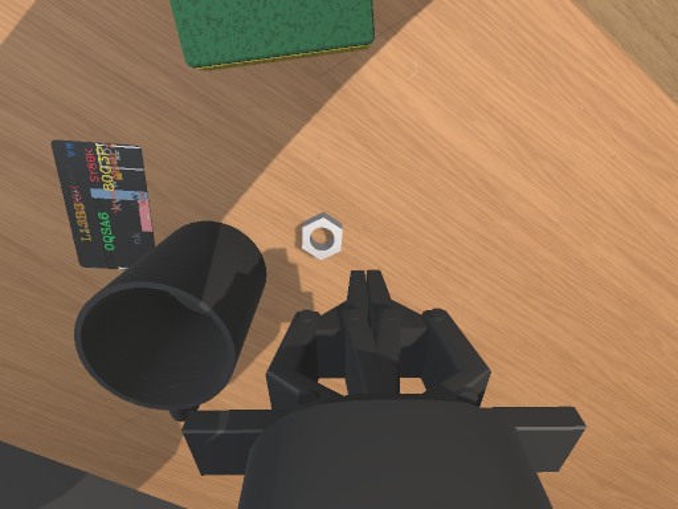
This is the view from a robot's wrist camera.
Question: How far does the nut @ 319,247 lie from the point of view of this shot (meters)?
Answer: 0.238 m

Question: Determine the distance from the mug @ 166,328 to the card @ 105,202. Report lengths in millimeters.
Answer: 91 mm

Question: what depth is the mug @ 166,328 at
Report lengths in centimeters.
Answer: 23.0 cm

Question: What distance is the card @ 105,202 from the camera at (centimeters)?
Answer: 22.9 cm

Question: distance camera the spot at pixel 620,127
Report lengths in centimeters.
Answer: 21.9 cm

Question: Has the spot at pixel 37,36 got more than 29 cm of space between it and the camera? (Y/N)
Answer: N

